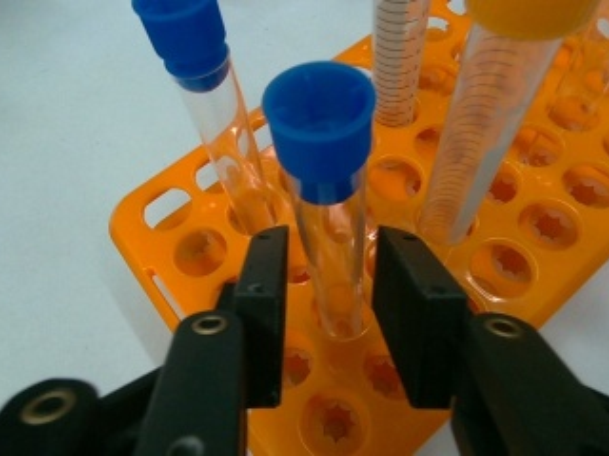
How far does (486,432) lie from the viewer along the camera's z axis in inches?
2.46

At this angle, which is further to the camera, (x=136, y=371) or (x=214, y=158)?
(x=136, y=371)

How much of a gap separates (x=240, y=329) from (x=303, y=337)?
58 mm

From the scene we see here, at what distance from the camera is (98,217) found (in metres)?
0.204

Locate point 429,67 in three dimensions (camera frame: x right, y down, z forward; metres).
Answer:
(0.050, -0.065, 0.168)

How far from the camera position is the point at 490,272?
0.416 ft

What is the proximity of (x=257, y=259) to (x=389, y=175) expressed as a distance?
0.258 ft

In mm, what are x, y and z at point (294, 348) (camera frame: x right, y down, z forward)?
(-3, 35, 121)

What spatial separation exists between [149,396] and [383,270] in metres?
0.052

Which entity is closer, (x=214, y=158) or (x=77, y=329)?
(x=214, y=158)

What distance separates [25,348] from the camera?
6.86 inches

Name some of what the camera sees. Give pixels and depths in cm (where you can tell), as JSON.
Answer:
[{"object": "clear blue-capped tube", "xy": [320, 133]}, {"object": "orange-capped graduated tube", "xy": [499, 105], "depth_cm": 8.6}]

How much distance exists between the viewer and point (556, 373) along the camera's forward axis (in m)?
0.057

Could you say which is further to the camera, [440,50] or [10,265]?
[10,265]

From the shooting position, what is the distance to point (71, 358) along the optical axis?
0.171m

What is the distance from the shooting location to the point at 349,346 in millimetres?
119

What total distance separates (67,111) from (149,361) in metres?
0.165

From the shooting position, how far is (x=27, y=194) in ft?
0.703
